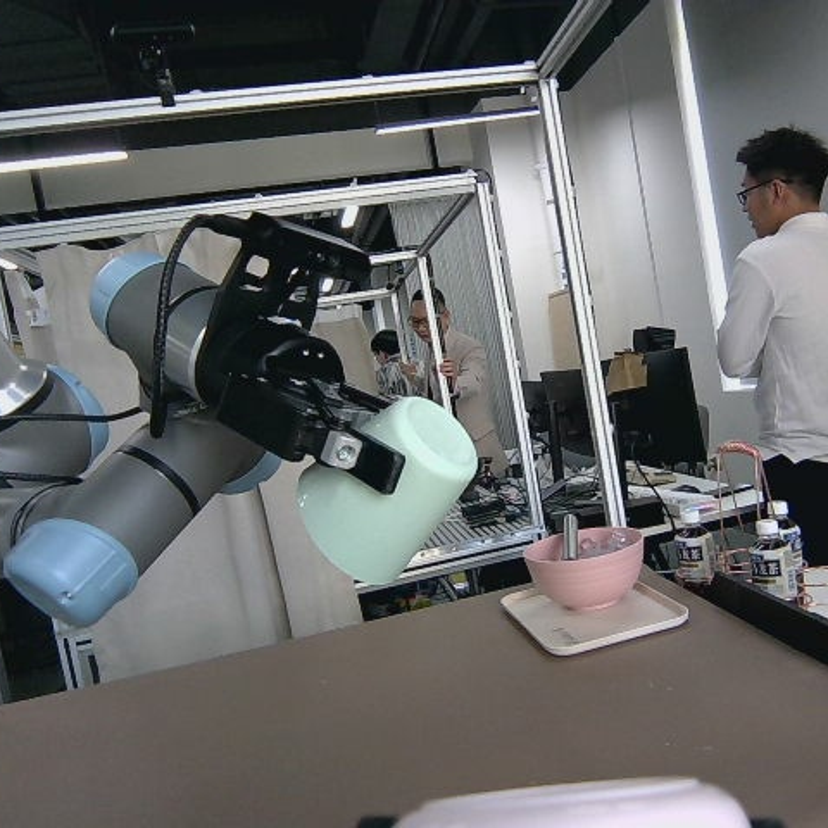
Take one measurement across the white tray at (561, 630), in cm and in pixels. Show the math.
Physical size ≈ 26.3 cm
Edges: (519, 623), (686, 615)
Size in pixels = √((686 − 519)² + (623 − 615)²) = 167 px
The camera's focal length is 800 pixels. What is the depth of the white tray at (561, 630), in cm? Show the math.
Depth = focal length × physical size / size in pixels = 800 × 26.3 / 167 = 126.0 cm
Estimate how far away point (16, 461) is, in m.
0.679
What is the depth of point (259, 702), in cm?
111.3
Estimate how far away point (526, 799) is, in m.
0.133
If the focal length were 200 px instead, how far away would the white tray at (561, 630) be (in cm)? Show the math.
Depth = focal length × physical size / size in pixels = 200 × 26.3 / 167 = 31.5 cm
